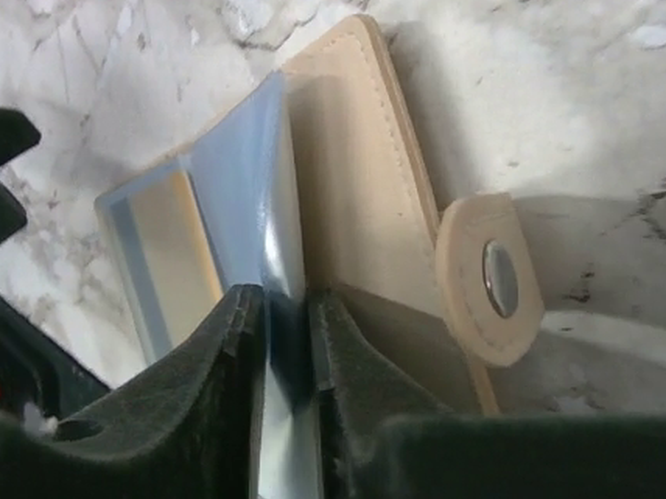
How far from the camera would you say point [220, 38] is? 7.0 inches
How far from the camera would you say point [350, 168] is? 5.6 inches
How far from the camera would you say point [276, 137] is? 5.7 inches
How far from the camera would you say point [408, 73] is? 5.4 inches
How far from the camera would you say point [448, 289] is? 4.4 inches
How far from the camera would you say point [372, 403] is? 3.3 inches
